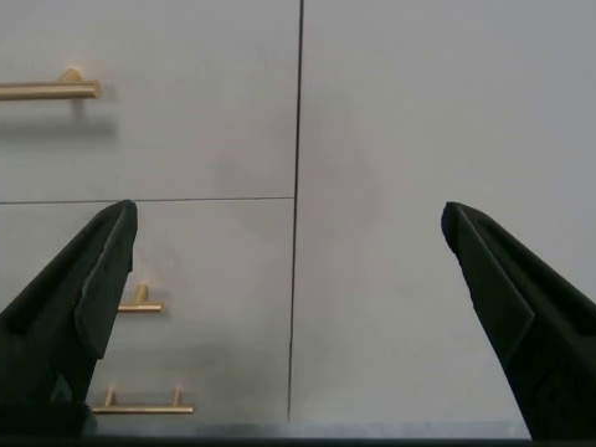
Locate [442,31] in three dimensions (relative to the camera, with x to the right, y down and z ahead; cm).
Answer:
(9.1, -12.1, 26.4)

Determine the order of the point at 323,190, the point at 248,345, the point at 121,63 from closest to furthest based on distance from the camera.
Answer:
1. the point at 121,63
2. the point at 323,190
3. the point at 248,345

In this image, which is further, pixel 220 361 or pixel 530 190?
pixel 220 361

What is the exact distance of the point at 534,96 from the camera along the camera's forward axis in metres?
0.304

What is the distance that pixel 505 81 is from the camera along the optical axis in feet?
0.964

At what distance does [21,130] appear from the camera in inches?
10.99

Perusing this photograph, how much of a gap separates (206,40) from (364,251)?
0.241 metres

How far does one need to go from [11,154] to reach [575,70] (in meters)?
0.411

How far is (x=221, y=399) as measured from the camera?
0.600m

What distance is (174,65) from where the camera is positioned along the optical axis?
0.260 metres

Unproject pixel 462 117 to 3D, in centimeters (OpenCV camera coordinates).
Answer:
(12.0, -7.8, 31.0)

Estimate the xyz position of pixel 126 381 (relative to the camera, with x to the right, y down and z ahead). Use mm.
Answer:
(-240, 222, 549)

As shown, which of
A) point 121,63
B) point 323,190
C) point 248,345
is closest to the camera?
point 121,63

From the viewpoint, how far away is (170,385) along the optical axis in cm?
56.4

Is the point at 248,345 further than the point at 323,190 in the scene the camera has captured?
Yes

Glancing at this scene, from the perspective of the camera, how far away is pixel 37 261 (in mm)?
372

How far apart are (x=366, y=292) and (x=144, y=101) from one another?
29.7 cm

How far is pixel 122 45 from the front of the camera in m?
0.248

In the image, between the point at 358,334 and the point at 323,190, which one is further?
the point at 358,334

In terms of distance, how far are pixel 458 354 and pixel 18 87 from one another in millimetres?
570

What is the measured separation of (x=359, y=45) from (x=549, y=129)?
16.9 centimetres

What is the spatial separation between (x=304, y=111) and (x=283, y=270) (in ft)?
0.570

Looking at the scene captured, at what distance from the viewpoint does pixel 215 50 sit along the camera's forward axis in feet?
0.841
